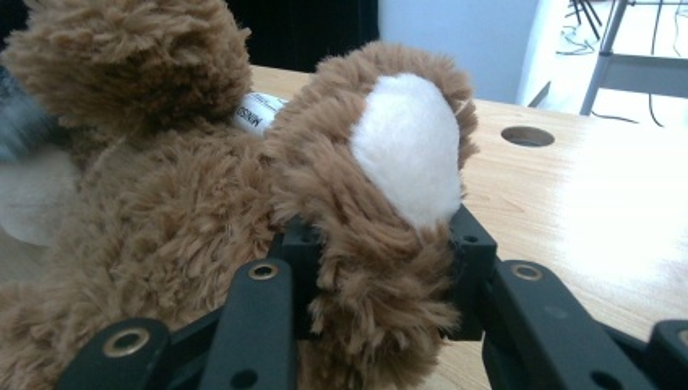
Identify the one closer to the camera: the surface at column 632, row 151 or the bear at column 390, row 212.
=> bear at column 390, row 212
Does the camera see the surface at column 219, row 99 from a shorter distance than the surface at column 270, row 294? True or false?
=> false
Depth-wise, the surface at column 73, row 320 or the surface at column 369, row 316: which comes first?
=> surface at column 369, row 316
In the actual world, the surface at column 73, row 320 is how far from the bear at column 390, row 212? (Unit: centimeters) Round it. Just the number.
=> 9
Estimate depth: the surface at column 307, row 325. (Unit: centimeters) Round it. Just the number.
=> 8
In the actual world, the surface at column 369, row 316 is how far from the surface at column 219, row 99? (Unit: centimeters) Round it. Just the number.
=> 12
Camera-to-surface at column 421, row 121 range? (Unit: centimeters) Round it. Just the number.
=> 8
